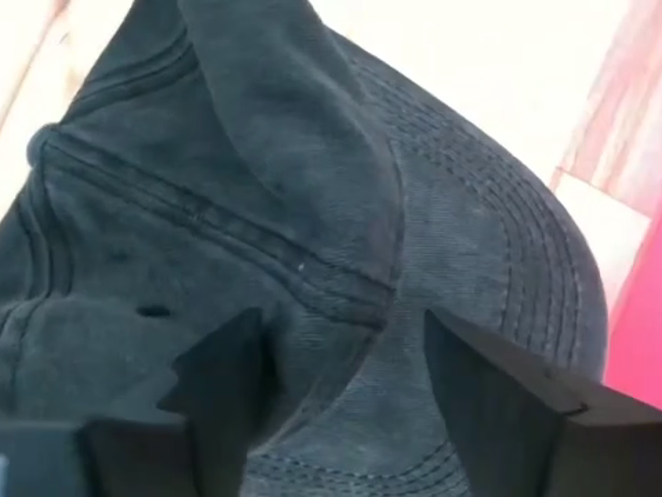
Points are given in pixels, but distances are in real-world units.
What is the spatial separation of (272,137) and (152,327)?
0.057m

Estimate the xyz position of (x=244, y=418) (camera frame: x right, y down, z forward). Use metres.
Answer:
(-0.017, 0.033, 0.084)

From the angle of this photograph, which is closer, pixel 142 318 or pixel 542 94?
pixel 142 318

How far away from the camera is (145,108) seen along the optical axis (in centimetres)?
12.5

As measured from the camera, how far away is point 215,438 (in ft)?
0.221

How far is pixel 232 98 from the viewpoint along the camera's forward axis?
0.380 feet

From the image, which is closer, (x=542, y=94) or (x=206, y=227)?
(x=206, y=227)

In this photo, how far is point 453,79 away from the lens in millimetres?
172

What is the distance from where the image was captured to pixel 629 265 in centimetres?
17.7

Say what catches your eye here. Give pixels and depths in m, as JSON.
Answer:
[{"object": "crown", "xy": [337, 297], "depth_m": 0.107}]

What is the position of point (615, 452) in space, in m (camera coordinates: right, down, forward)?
(0.032, 0.023, 0.051)

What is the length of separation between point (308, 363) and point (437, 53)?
128 millimetres

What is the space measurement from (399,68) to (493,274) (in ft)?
0.275

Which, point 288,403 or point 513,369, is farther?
point 288,403

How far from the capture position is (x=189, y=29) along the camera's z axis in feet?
0.394

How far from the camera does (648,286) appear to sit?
16.0 centimetres

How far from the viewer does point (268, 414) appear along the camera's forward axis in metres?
0.105

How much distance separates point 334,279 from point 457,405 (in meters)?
0.039
